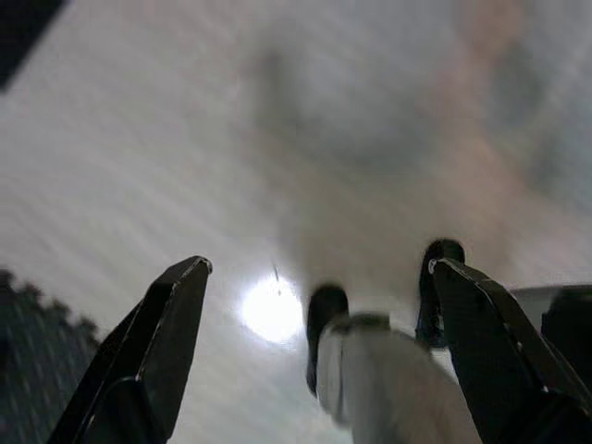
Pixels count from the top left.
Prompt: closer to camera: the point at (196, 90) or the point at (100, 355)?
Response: the point at (100, 355)

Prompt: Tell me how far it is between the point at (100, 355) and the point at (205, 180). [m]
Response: 0.516 m

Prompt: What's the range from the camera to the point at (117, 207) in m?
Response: 0.561 m

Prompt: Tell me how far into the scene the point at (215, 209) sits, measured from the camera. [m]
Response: 0.571 m

